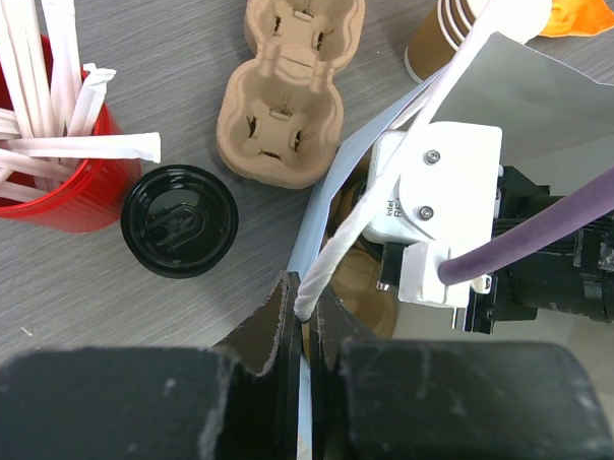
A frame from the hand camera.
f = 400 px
Say whether the spot at <503, 111> sits closer to the lens than the spot at <121, 326> does. Answer yes or no.
Answer:
Yes.
Can you estimate how far the spot at <421, 331> is from the spot at <136, 136>?
Answer:
Around 26.8 cm.
What depth would a depth sensor at the camera report for the spot at <83, 441>?
Answer:
Around 3.0 cm.
